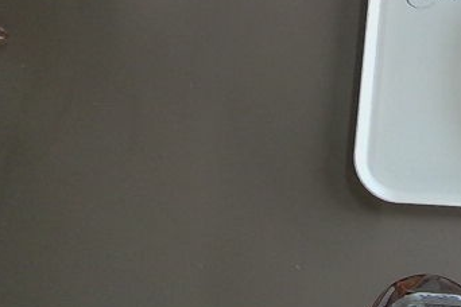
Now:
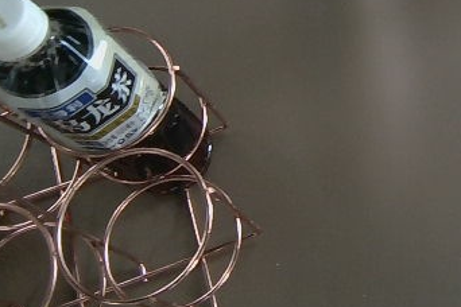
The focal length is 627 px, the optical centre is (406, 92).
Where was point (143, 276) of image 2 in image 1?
out of view
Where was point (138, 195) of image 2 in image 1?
out of view
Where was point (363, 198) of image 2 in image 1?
[115, 15]
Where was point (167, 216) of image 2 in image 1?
out of view
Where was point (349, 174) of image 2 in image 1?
out of view
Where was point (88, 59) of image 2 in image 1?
out of view
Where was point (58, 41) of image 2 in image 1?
out of view
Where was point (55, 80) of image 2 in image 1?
out of view
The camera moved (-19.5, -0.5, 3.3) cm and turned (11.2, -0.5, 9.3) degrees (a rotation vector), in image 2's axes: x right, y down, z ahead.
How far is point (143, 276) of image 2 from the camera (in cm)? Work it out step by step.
In image 1: out of view, so can't triangulate
Depth by eye ≈ 44.5 cm
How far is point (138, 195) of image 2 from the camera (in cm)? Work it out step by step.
In image 1: out of view, so can't triangulate
Depth by eye ≈ 46.9 cm
